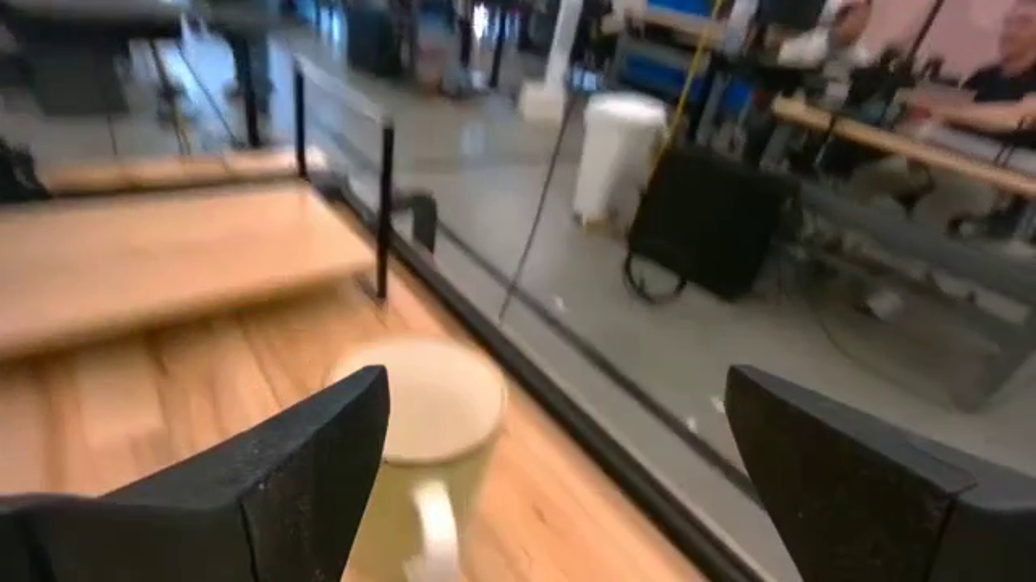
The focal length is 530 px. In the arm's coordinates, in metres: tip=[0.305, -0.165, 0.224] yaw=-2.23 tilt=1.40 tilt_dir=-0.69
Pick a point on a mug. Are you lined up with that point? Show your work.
Mug: pixel (447, 382)
Spot straight below the gripper: below the picture
Offset right in the picture ≈ -0.025 m
Offset up in the picture ≈ 0.129 m
Picture right, in the arm's axes = (cos(yaw), sin(yaw)) = (cos(-2.23), sin(-2.23)) = (-0.612, -0.790)
Picture up, in the arm's axes = (-sin(yaw), cos(yaw)) = (0.790, -0.612)
Move = offset right × picture right + offset up × picture up = -0.025 × (-0.612, -0.790) + 0.129 × (0.790, -0.612) = (0.117, -0.059) m
New position = tip + move = (0.305, -0.165) + (0.117, -0.059) = (0.422, -0.224) m
Distance to move = √(0.117² + (-0.059)²) = 0.131 m
Lined up (within 0.02 m)? 0.131 ≥ 0.02, so no
